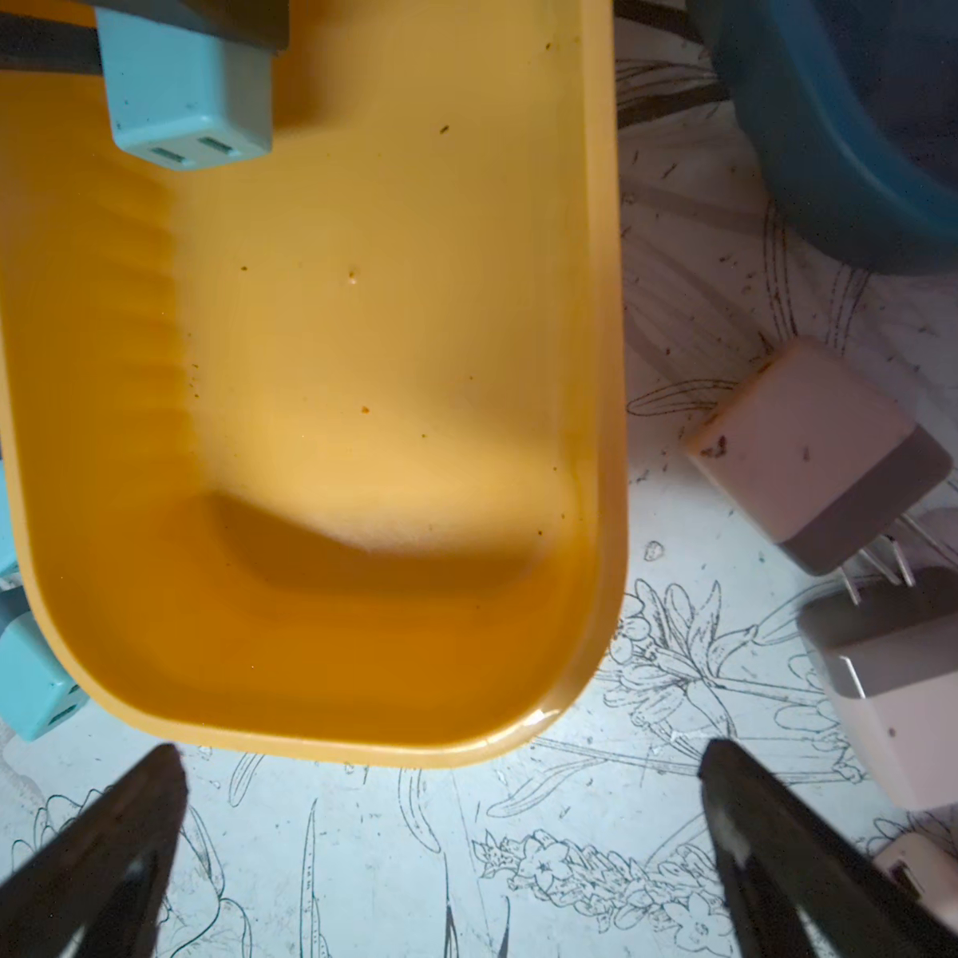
[request] The teal plug near 186,85: how far in front of the fingers, along the direction the hand points?
[reply] Only counting the approach direction, the teal plug near 186,85 is forward of the fingertip plane by 10.0 centimetres.
[request] Distance and direction, both horizontal and vertical, from the gripper's aim to the yellow tray near 308,344?
[reply] The alignment correction needed for the yellow tray near 308,344 in the gripper's own frame is 5.0 centimetres left and 4.0 centimetres up.
[request] Based on the hand-eye camera, up or down to aim at the teal plug near 186,85?
[reply] In the wrist camera image, pointing straight at the teal plug near 186,85 requires the gripper to move up.
